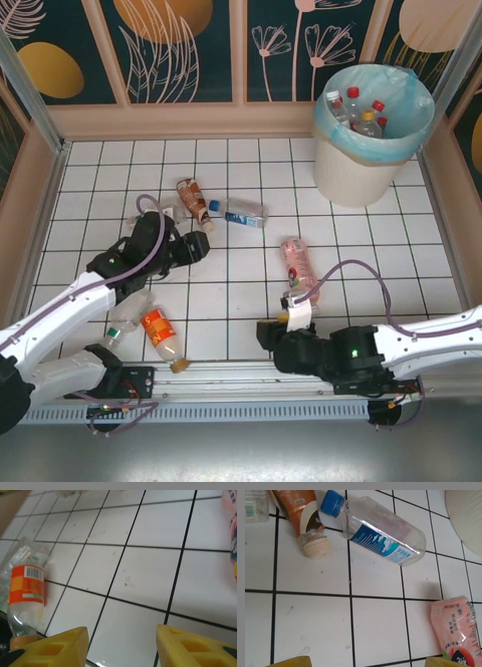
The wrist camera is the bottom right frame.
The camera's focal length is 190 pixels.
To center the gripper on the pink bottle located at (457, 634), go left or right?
Right.

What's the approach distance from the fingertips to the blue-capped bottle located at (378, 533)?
Approx. 199 mm.

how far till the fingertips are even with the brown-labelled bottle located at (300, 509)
Approx. 170 mm.

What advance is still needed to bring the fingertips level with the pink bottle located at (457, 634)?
Approx. 171 mm.

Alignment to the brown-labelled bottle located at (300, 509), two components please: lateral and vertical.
76 mm to the left and 66 mm up.

